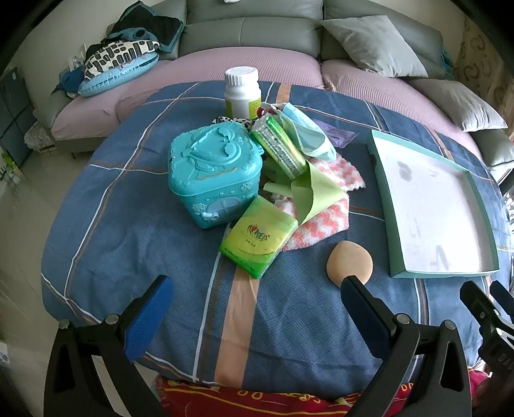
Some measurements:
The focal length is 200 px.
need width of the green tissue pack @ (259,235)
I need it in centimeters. 4.6 centimeters wide.
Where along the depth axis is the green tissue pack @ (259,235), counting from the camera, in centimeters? It's 17.1 centimeters away.
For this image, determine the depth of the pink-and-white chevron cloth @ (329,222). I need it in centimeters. Somewhere near 18.6 centimeters.
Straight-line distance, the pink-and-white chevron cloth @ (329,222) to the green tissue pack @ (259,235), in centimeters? approx 7.2 centimeters
